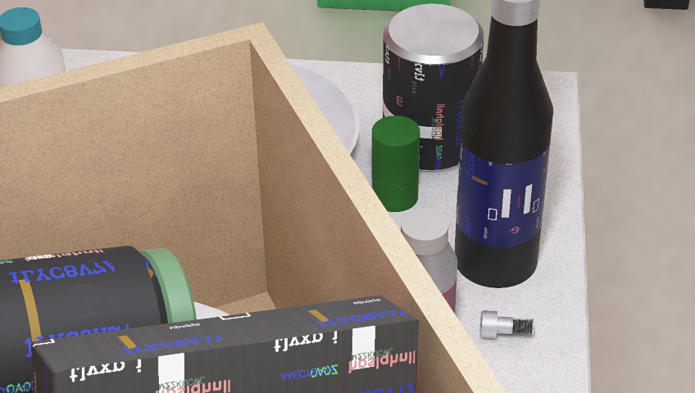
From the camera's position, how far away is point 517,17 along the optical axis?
88.4 cm

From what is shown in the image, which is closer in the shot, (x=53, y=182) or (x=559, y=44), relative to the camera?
(x=53, y=182)

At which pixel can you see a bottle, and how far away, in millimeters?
(504, 153), 937 millimeters

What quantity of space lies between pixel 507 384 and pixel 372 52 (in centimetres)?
154.8

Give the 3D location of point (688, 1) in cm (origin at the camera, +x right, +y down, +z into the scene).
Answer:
(59.2, -34.0, 252.2)

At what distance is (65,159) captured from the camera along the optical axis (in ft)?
2.864

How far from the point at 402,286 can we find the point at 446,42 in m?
0.370

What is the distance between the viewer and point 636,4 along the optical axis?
255.3 centimetres

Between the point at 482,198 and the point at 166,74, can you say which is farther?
the point at 482,198

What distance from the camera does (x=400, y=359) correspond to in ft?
2.245

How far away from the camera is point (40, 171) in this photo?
0.871 m

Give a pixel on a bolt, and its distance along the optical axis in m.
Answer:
[502, 325], 0.975 m

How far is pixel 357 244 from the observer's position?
0.774 metres

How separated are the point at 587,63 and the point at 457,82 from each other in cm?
141.4

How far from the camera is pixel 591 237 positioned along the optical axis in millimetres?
2113

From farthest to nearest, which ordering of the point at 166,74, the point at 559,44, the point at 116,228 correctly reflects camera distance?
the point at 559,44 > the point at 116,228 > the point at 166,74

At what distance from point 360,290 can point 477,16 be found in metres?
1.789

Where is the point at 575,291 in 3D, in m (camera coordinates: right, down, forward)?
(0.160, 0.066, 1.017)

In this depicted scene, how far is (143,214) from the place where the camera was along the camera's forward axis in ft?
3.035
